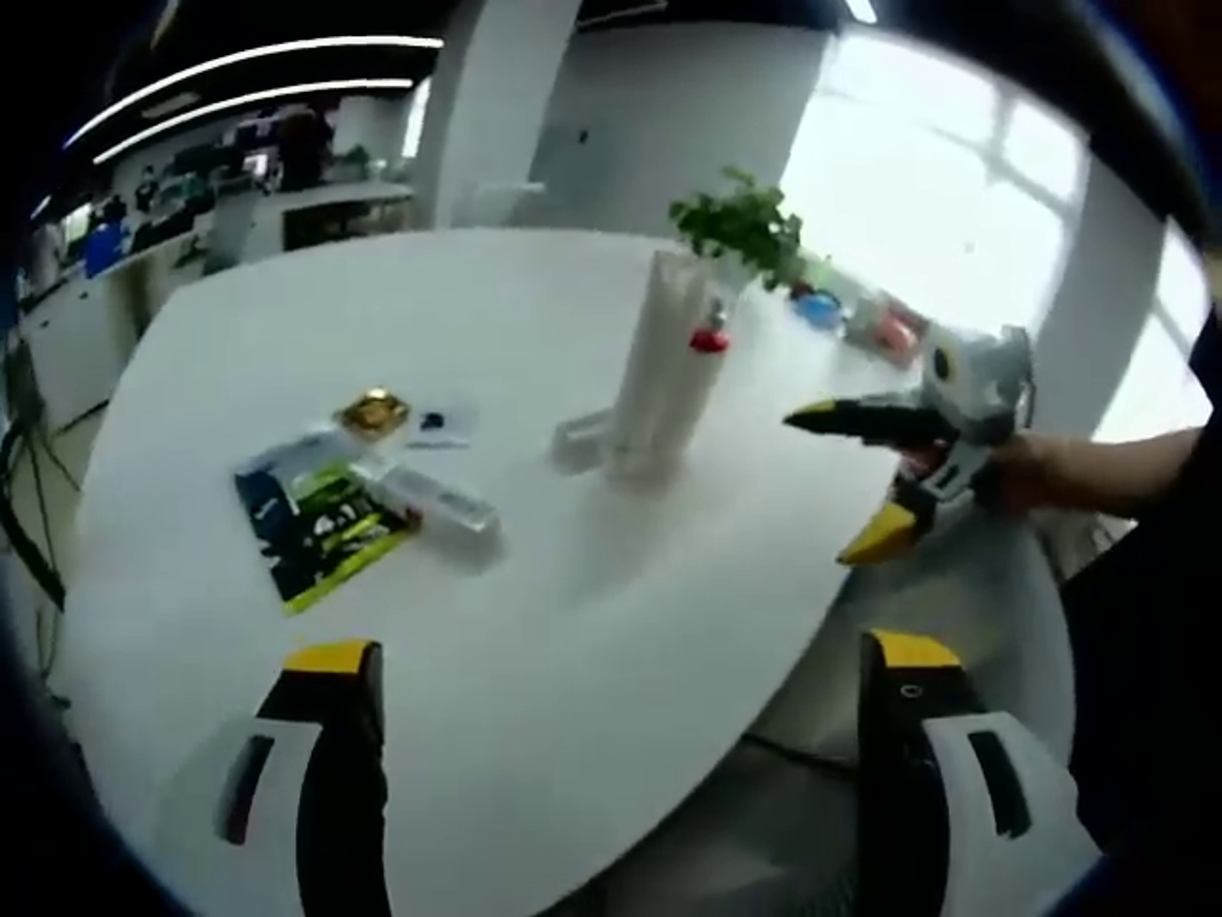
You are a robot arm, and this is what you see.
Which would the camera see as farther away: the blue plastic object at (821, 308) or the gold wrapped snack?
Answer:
blue plastic object
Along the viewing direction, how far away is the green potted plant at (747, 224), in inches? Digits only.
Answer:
33.2
